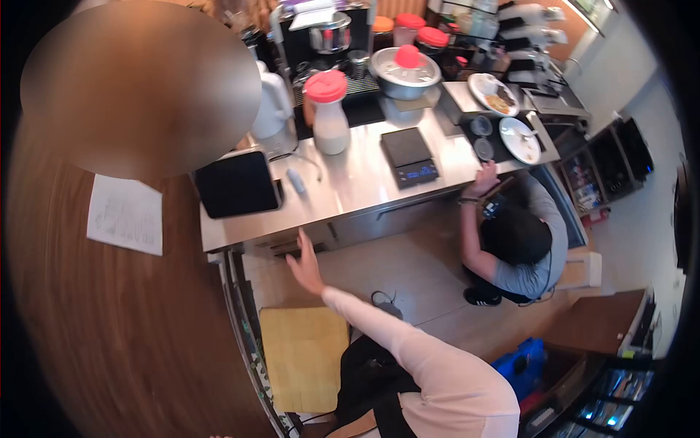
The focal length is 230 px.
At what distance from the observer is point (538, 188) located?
669 mm

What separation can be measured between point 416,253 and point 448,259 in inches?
8.55

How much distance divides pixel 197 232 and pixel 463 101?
3.439ft

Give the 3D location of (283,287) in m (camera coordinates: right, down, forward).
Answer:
(-0.408, 0.430, 1.291)

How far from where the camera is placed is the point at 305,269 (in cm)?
50.8

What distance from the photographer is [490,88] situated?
0.580 m

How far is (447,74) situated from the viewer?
724mm

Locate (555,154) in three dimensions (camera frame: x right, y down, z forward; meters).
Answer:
(0.950, -0.289, 0.672)

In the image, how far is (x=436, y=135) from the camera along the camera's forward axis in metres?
0.696

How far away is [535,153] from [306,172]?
914 millimetres

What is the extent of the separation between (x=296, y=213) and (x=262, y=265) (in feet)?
2.547

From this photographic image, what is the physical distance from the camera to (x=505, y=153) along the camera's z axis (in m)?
0.679

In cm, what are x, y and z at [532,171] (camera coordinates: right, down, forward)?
(88.0, -22.0, 79.7)

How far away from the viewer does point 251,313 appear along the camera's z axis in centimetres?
100.6

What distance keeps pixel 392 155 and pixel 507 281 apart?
2.043 feet

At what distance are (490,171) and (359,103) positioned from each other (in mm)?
478

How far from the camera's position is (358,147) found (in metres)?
1.083

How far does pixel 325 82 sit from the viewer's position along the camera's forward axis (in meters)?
0.422
